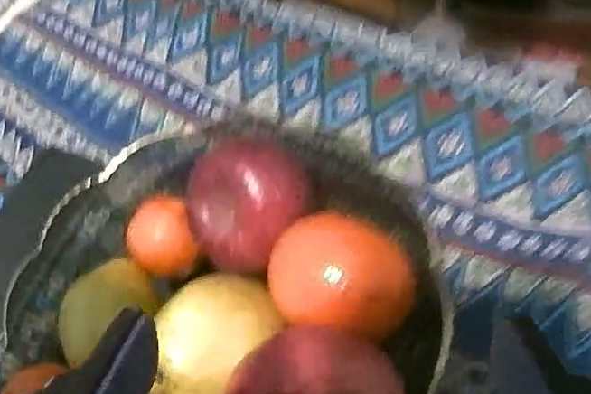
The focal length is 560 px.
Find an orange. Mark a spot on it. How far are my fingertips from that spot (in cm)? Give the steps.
Where the fingertips would meet: at (326, 332), depth ≈ 12.9 cm
Orange: at (337, 272), depth ≈ 23.3 cm
Ahead = object depth - fingertip depth = 23.3 - 12.9 = 10.4 cm
Right of the fingertips ≈ 0.5 cm
Down from the fingertips ≈ 0.3 cm
Total distance = √(ahead² + right² + down²) = √(10.4² + 0.5² + 0.3²) = 10.4 cm
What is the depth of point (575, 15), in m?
0.685
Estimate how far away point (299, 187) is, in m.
0.274
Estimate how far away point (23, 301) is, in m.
0.296
